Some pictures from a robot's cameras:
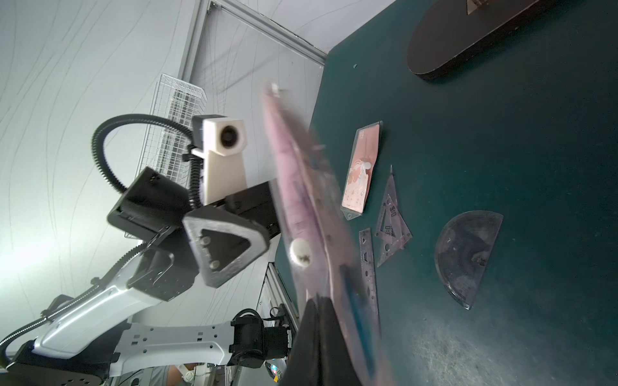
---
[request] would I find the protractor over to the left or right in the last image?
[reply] right
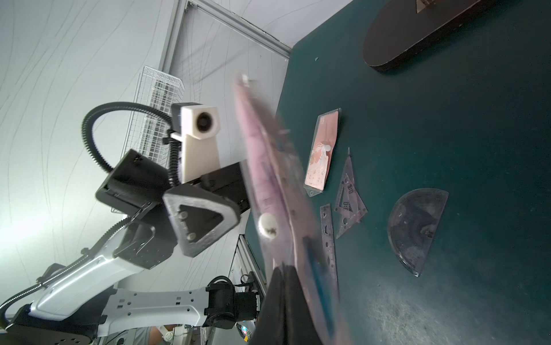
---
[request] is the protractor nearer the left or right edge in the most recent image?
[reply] right
